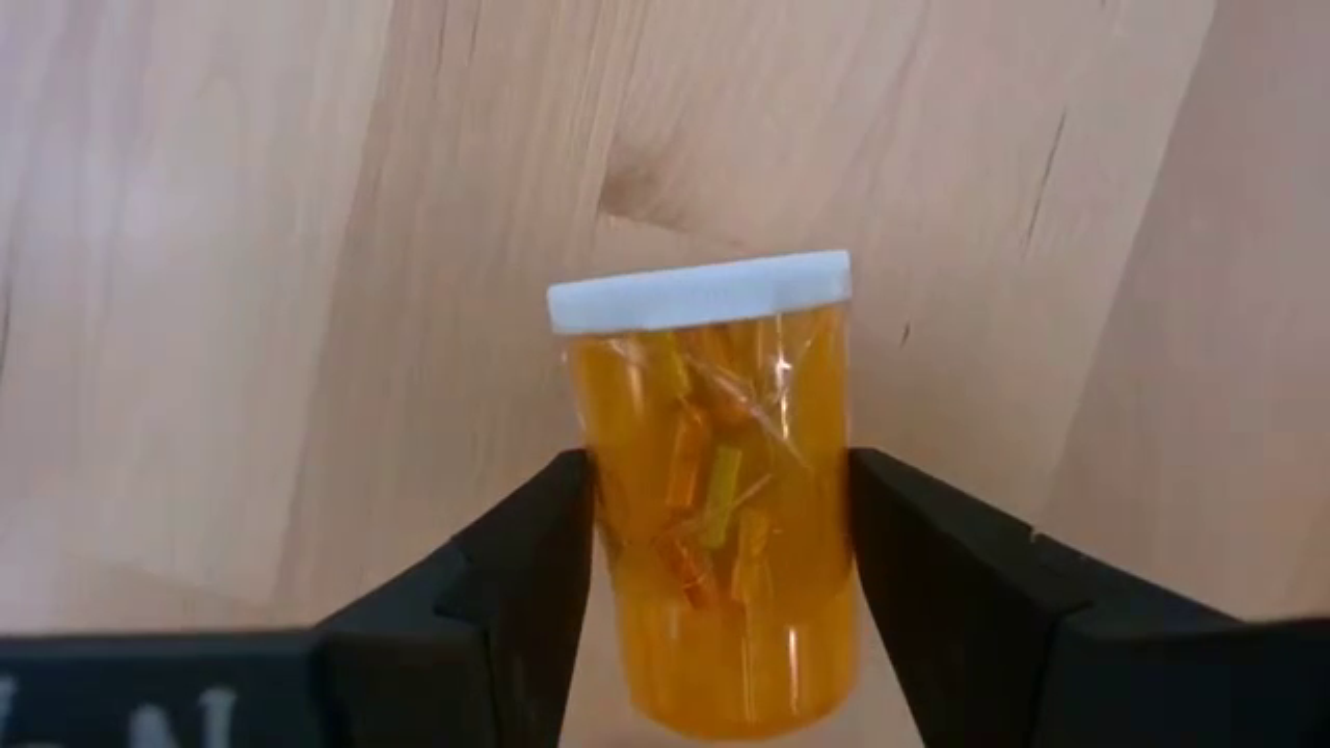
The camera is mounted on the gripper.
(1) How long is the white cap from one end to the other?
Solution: Approximately 0.043m.
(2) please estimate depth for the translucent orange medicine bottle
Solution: Its depth is about 0.089m.
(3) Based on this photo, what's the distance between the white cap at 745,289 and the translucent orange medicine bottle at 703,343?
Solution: Approximately 0.009m.
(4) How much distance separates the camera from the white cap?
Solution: Roughly 0.088m.
